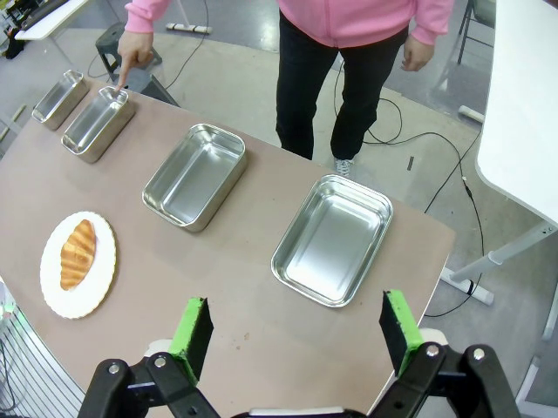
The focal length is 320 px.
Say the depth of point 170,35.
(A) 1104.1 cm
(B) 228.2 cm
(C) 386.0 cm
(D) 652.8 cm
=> (B)
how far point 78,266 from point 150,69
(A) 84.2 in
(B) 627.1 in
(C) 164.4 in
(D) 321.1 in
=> (A)
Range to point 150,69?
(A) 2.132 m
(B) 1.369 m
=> (A)
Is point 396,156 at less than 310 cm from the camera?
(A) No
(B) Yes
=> (B)
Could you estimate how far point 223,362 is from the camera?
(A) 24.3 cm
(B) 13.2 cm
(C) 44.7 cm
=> (C)
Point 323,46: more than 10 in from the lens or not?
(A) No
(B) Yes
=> (B)
